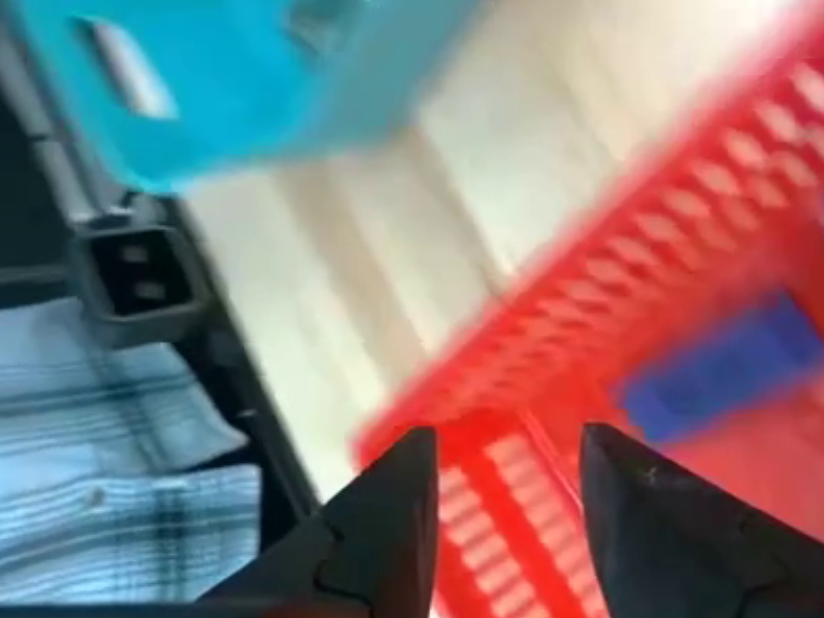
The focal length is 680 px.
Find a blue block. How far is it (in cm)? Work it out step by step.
Location: (764, 351)
Endpoints: (631, 419), (812, 328)
Apparent size = sqrt((812 - 631)^2 + (419 - 328)^2) = 203 px
True size ≈ 4.9 cm
Depth = focal length * true size / apparent size = 680 * 4.9 / 203 = 16.4 cm
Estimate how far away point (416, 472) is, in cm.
8.7
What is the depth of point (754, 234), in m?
0.151
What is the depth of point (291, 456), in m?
0.300
